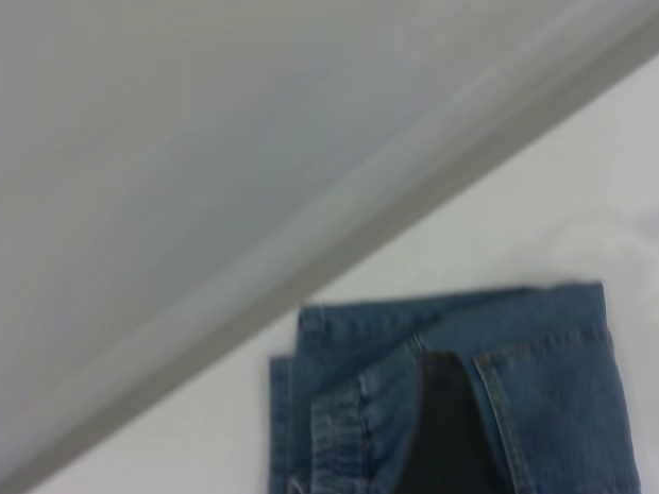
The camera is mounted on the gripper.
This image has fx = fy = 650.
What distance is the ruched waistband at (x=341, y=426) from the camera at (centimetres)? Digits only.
52.6
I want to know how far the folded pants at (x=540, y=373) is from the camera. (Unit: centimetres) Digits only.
50.7
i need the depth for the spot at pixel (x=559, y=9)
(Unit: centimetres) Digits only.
57.3
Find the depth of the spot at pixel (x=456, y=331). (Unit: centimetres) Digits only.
53.9
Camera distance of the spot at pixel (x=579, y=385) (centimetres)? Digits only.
50.1
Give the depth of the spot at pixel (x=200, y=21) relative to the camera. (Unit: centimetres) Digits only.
37.1
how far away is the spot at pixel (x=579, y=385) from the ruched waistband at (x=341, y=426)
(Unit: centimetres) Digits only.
18.8
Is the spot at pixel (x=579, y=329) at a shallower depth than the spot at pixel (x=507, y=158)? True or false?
True
